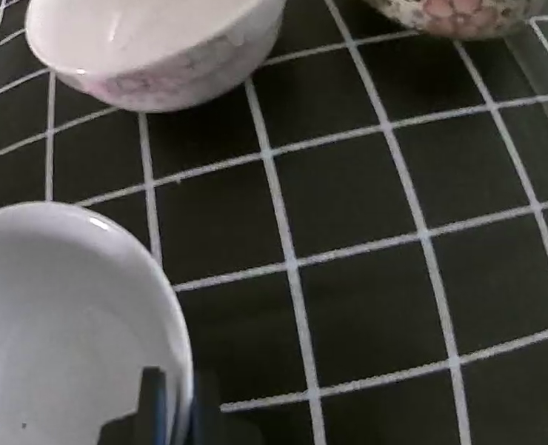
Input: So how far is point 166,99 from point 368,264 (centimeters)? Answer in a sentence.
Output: Going straight from point 166,99 to point 368,264 covers 9.4 cm.
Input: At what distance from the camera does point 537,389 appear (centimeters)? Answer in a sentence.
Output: The distance from the camera to point 537,389 is 13.5 cm.
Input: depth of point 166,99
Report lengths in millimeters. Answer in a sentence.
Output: The camera is separated from point 166,99 by 160 mm.
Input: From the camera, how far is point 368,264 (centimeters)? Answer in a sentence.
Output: From the viewpoint of this photo, point 368,264 is 16.0 cm away.
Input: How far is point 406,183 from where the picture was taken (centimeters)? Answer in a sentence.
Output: From the lens, point 406,183 is about 16.9 cm away.
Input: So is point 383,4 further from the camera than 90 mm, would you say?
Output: yes
